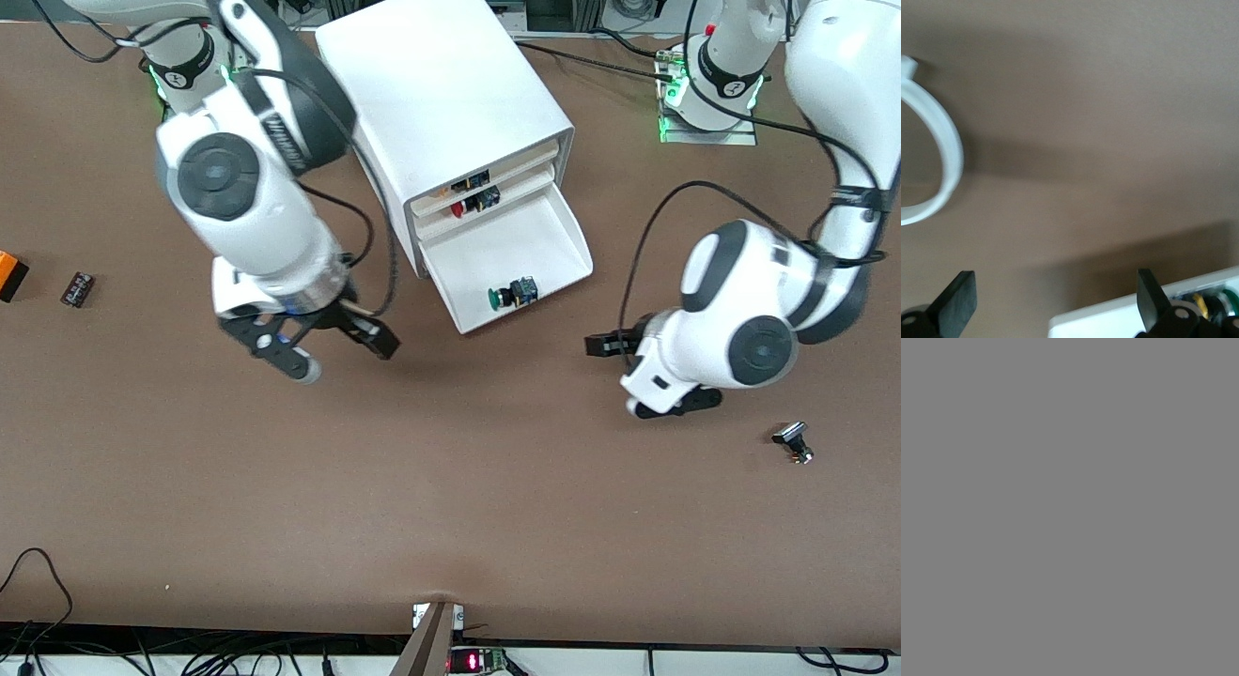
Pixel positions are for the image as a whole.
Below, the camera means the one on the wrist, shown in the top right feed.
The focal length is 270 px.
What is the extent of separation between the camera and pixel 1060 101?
26.2 cm

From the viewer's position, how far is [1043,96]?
0.259 m

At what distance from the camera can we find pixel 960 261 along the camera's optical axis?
0.353 metres

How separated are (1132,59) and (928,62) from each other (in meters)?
0.181

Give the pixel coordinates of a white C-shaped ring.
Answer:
(940, 141)

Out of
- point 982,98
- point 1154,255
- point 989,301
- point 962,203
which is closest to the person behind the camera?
point 982,98

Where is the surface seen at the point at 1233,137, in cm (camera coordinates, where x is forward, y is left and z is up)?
(28.9, -17.5, 3.4)

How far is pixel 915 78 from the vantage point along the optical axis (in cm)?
24.6

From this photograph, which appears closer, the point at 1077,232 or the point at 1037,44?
the point at 1037,44

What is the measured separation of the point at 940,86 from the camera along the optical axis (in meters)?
0.250

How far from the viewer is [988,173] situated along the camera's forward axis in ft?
0.965

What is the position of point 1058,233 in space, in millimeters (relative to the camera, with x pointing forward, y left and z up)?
(338, 14, -80)

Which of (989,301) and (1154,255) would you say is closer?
(1154,255)

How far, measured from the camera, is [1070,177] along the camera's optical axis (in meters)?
0.302

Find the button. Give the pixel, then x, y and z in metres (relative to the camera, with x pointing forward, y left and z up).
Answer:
(1228,303), at (0.300, -0.178, -0.152)

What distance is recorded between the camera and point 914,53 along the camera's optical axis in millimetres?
236

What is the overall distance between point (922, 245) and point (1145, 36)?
34.2 cm

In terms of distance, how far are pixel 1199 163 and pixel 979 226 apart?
10.46 inches

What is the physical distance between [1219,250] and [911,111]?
1.337 feet
